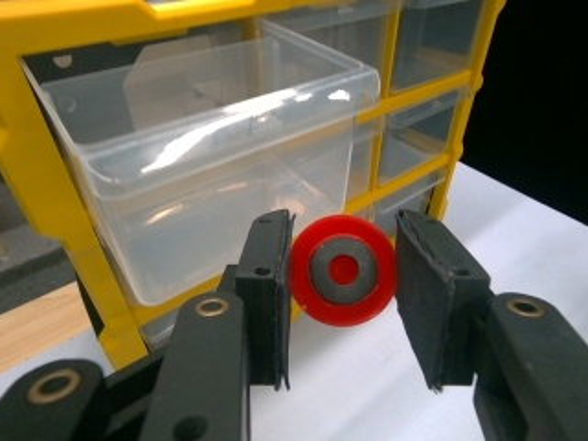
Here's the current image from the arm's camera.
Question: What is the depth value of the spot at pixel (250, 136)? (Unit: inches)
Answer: Somewhere near 5.4 in.

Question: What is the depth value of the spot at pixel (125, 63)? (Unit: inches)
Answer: Somewhere near 7.8 in.

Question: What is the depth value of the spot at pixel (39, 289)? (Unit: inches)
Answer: Somewhere near 50.8 in.

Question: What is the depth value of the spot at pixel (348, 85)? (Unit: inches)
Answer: Somewhere near 6.2 in.

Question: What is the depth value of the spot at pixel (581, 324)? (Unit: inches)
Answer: Somewhere near 16.3 in.

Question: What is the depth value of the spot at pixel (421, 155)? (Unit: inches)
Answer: Somewhere near 16.6 in.

